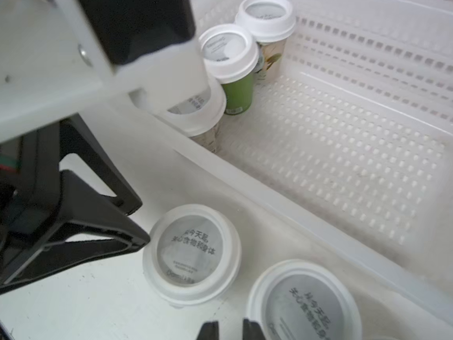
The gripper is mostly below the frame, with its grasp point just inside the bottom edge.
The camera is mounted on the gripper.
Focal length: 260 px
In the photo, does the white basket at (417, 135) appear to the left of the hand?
no

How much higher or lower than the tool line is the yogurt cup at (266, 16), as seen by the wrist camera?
0.117 metres up

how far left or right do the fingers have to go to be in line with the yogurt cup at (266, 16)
0.048 metres to the right

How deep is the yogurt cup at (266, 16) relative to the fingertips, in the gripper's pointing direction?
0.316 metres

